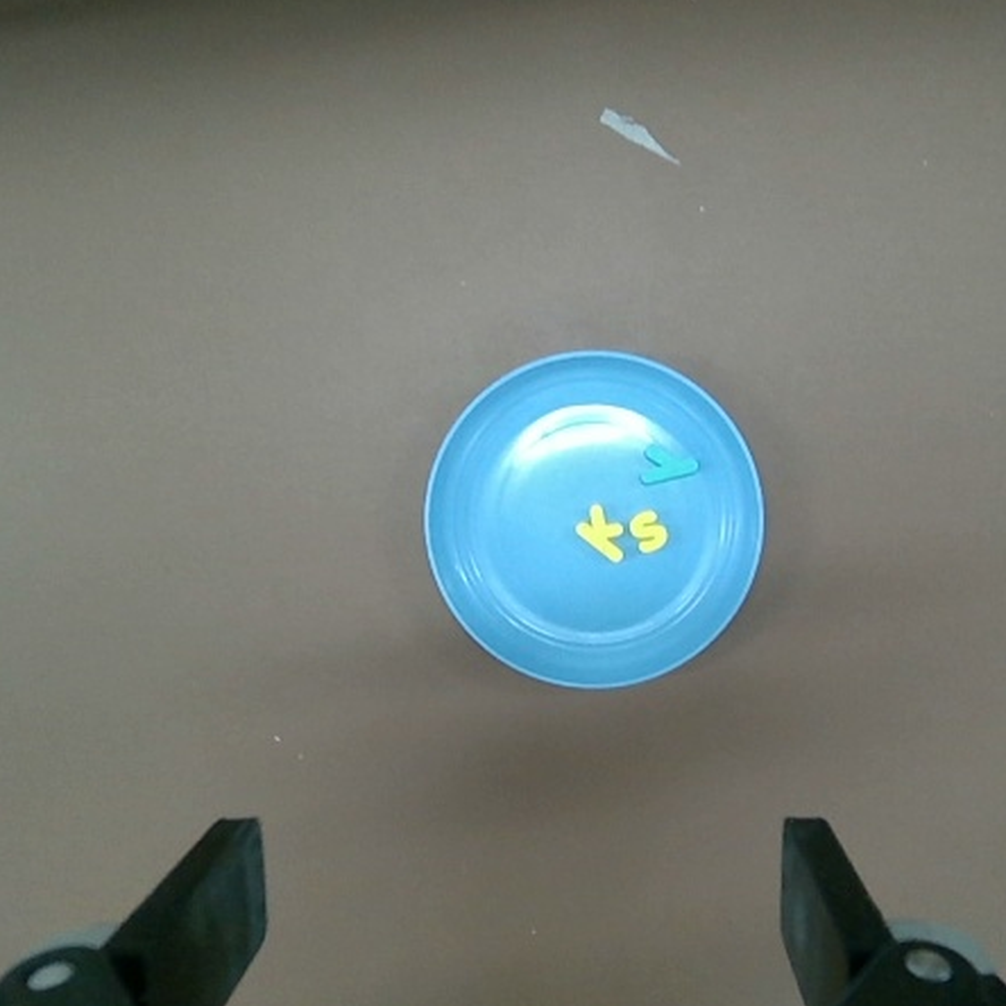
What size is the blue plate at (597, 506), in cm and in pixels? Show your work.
True size ≈ 19.6 cm
Edge pixels: (444, 595), (744, 445)
Size in pixels = √((744 - 444)² + (595 - 445)²) = 335 px
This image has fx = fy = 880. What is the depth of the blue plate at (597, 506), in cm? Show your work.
Depth = focal length · true size / size in pixels = 880 · 19.6 / 335 = 51.5 cm
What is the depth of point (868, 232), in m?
0.529
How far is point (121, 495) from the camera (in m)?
0.535
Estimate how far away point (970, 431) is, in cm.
53.6
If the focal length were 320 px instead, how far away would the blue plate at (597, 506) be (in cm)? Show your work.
Depth = focal length · true size / size in pixels = 320 · 19.6 / 335 = 18.7 cm
